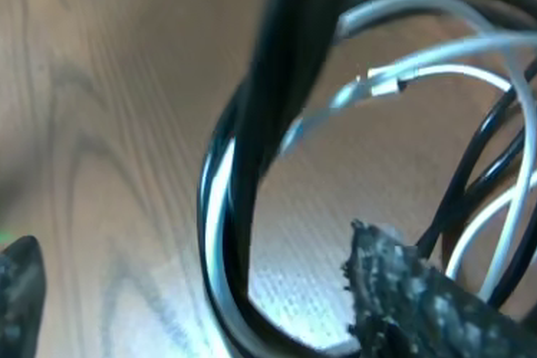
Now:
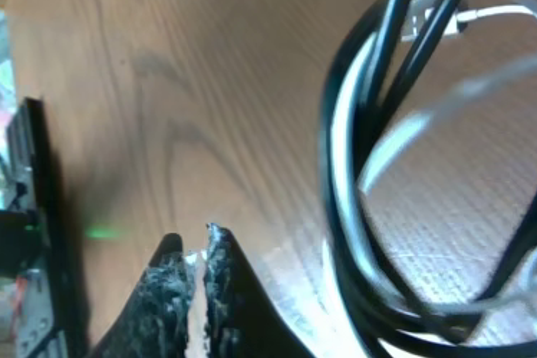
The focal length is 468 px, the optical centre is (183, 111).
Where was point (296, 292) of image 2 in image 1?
[177, 306]
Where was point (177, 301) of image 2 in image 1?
on the gripper
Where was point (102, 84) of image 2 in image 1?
[17, 86]
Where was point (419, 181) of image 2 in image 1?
[296, 213]
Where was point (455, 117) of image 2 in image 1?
[331, 159]
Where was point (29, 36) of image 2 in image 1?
out of view
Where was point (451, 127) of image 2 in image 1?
[327, 167]
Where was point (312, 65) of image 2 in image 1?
[219, 97]
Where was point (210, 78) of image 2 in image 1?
[125, 96]
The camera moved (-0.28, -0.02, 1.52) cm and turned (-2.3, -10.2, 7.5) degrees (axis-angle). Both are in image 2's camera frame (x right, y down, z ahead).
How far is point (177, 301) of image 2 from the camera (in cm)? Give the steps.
Match in image 1: it moves with the camera, so can't triangulate
Estimated depth ≈ 7.4 cm
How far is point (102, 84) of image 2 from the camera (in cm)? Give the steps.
Match in image 1: (17, 86)
Lens distortion: small
Without the rotation = (17, 86) rotated by (2.3, 10.2, -7.5) degrees = (103, 84)
Shift in x = 103 - 102 = 1 px, too small to triangulate
Estimated depth ≈ 48.1 cm
